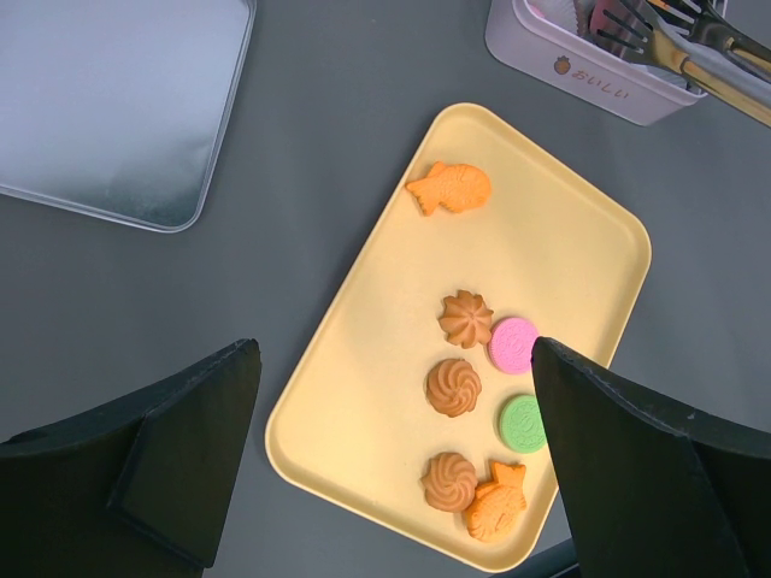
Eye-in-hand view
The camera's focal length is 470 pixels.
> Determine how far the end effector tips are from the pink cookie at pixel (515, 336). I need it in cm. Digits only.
23.2
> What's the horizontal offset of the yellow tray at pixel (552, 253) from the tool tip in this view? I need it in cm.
12.8 to the right
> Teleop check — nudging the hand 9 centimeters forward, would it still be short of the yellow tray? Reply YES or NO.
YES.
